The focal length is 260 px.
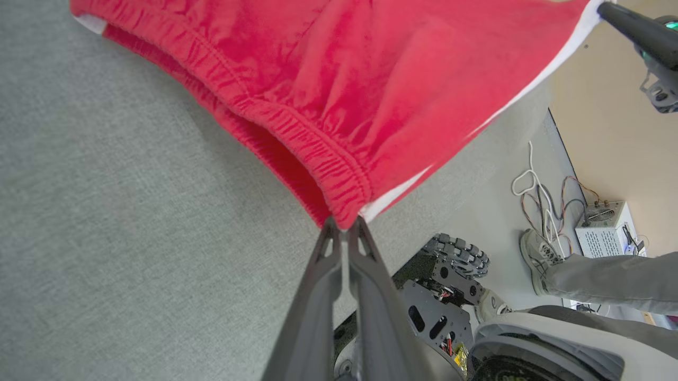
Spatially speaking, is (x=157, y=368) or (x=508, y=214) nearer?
(x=157, y=368)

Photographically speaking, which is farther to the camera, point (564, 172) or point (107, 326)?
point (564, 172)

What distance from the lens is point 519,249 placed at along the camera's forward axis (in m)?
0.588

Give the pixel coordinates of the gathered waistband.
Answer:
(317, 153)

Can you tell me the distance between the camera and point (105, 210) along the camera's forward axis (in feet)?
0.481

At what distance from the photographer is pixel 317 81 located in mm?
170

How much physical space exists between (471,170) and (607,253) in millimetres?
684

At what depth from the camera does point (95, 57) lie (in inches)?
6.31

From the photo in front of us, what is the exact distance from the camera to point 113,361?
13.8cm

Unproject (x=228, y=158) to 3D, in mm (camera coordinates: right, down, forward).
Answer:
(-75, -17, 180)

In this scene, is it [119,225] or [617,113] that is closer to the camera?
[119,225]

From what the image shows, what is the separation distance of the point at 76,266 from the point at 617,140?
1086 millimetres

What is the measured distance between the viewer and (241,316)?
0.170m

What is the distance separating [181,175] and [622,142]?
3.378ft

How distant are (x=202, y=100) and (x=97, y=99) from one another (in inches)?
2.42

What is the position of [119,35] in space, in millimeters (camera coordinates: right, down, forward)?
(-137, -93, 160)

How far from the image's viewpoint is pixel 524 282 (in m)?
0.575

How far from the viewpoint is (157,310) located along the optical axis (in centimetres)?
15.0
